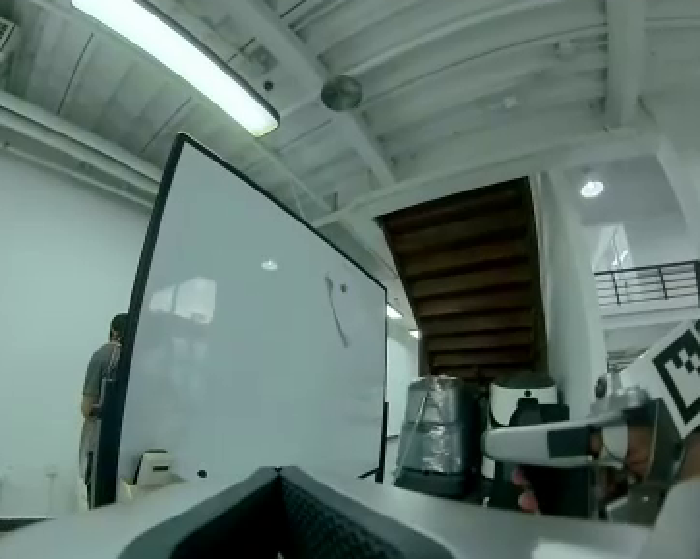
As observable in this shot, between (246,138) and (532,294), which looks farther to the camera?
(532,294)

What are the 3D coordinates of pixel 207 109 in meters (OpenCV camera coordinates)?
(-0.906, -1.222, 1.740)

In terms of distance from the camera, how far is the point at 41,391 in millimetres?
1098

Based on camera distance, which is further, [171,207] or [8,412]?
[8,412]

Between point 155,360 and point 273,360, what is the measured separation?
1.113ft

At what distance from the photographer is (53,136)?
49.32 inches

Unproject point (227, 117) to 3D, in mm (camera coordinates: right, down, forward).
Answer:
(-638, -946, 1463)

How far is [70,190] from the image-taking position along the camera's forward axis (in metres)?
1.546

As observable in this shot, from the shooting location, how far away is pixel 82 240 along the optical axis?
1571 millimetres

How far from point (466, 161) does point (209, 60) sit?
172.0 cm

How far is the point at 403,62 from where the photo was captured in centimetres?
160.1

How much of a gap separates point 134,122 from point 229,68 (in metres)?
1.127

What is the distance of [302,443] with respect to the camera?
30.76 inches

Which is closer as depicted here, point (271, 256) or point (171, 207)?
point (171, 207)

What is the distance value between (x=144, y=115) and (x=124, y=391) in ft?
7.251

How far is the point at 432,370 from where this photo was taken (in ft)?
11.118

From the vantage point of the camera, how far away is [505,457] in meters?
0.188

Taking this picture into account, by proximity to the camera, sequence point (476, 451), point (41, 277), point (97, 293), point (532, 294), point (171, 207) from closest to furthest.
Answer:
point (171, 207)
point (41, 277)
point (97, 293)
point (476, 451)
point (532, 294)

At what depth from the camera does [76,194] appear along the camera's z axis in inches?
62.28

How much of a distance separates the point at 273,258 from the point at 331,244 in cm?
35.6

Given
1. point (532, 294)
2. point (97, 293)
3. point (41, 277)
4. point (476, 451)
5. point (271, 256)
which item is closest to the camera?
point (271, 256)

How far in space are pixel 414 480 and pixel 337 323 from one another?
1.977m

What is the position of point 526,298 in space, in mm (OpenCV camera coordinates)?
(1687, 148, 2739)
